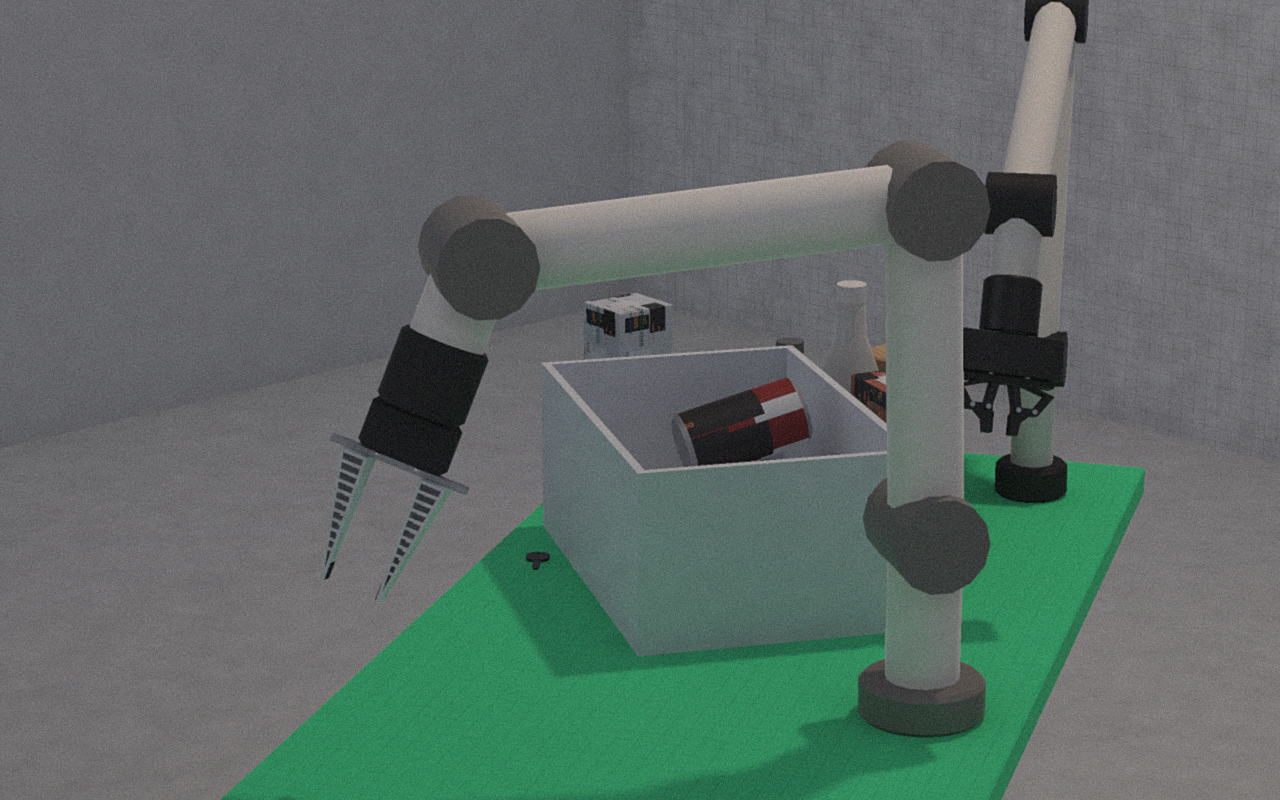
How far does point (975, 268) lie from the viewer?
19.136ft

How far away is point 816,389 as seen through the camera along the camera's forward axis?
2916 millimetres

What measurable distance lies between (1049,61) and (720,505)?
617 millimetres

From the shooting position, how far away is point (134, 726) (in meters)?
4.202

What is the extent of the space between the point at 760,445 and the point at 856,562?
0.194m

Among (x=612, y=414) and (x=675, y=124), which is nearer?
(x=612, y=414)

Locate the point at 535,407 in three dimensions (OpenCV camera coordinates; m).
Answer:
(-0.202, 0.014, 5.758)

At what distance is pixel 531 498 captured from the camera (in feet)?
17.084

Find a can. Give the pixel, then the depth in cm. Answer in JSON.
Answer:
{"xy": [743, 426], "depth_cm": 280.7}

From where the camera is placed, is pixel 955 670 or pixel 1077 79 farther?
pixel 1077 79

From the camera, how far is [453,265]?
7.506ft

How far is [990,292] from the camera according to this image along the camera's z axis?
2682mm

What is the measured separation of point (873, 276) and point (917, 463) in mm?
3637

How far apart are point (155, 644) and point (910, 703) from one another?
2279 mm

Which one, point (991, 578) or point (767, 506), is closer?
point (767, 506)

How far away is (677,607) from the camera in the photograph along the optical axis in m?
2.640

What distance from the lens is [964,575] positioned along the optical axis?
243.4cm

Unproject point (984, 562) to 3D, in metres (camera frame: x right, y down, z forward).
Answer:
(0.282, 0.133, 2.435)
